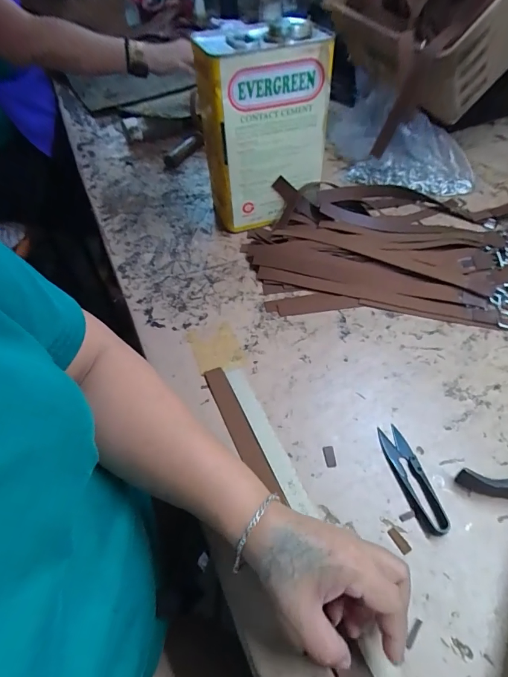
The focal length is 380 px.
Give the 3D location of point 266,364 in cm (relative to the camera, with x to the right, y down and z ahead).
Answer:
(1.5, 2.9, 42.7)

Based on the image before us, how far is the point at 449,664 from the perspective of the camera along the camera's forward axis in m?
0.257

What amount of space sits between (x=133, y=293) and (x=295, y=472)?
321 millimetres

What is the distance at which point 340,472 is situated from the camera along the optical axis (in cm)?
34.4

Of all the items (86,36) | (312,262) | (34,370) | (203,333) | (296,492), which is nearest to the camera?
(34,370)

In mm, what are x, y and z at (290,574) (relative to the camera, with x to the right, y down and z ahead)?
(23, 151, 243)

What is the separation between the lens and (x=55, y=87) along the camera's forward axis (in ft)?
3.479

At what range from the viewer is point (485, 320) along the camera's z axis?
1.465 feet

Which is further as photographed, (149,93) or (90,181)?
(149,93)

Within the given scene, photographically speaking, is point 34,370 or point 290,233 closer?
point 34,370

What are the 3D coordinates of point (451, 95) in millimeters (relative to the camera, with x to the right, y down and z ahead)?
(307, -378, 592)

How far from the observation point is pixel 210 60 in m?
0.430

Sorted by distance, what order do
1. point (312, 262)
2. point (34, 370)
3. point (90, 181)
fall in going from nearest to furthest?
point (34, 370)
point (312, 262)
point (90, 181)

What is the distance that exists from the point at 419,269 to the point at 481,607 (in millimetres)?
358

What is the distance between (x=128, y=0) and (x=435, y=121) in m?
1.912

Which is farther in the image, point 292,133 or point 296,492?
point 292,133

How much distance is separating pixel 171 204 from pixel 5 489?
571 millimetres

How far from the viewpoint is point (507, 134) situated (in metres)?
0.757

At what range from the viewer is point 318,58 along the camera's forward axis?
458 millimetres

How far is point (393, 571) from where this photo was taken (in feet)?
0.843

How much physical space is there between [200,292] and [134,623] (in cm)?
35.5

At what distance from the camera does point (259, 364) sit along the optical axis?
427 mm

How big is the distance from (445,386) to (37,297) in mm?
379
